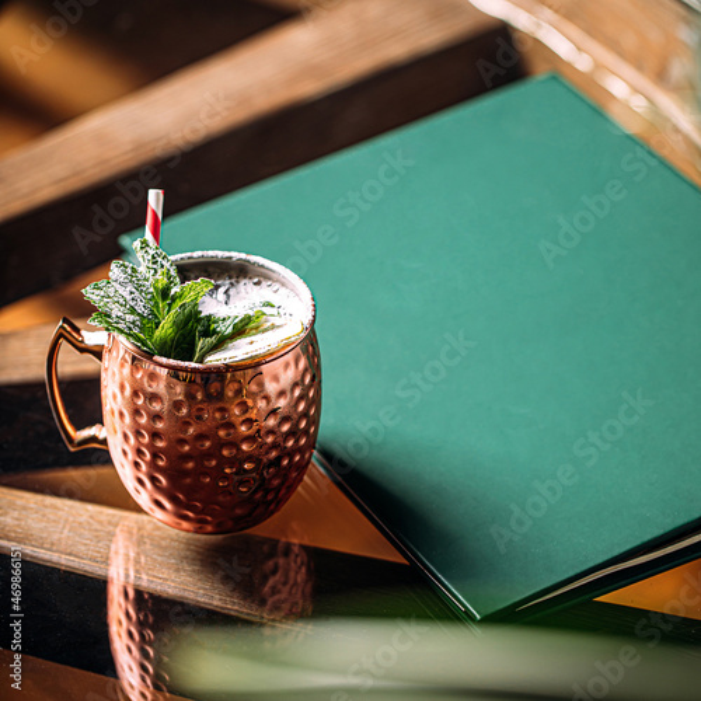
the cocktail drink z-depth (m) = 0.53
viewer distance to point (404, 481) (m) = 0.62
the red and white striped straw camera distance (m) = 0.56
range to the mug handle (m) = 0.58
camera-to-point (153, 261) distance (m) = 0.54
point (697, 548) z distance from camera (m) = 0.60
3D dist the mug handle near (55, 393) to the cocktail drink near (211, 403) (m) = 0.08
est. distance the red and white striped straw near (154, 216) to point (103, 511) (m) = 0.14
